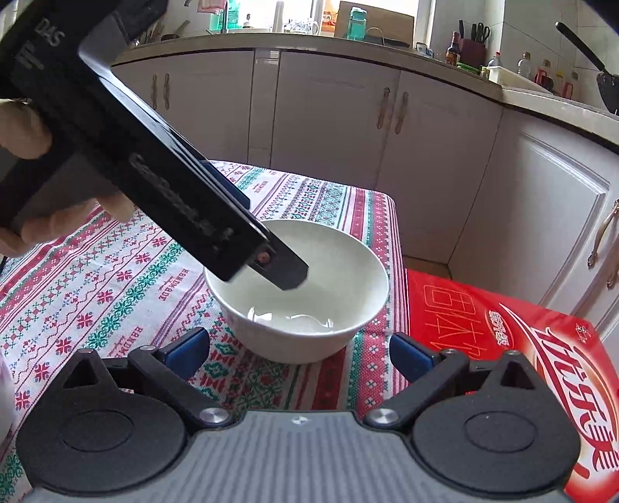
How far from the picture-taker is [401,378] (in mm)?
175

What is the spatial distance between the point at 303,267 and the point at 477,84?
921 millimetres

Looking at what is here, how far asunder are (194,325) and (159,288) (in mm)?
53

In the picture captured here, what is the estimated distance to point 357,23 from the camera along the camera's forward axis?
2.677ft

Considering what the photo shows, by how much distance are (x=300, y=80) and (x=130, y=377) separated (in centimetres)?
94.9

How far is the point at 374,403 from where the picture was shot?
6.16 inches

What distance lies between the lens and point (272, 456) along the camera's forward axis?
0.138ft

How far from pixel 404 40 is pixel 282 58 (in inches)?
25.46

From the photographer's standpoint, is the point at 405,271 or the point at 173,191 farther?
the point at 405,271

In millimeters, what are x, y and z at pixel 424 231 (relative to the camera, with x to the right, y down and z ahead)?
(476, -132, 1017)

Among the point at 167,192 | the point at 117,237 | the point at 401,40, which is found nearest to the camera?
the point at 167,192

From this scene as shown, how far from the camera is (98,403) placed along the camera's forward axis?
0.050 meters

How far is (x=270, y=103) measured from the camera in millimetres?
849

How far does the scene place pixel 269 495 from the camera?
3.4cm

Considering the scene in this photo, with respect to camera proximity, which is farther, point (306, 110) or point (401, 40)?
point (401, 40)

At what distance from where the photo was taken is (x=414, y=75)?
698 millimetres

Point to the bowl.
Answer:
[302, 294]

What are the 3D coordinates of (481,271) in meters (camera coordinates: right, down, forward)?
(0.585, 0.017, 0.797)
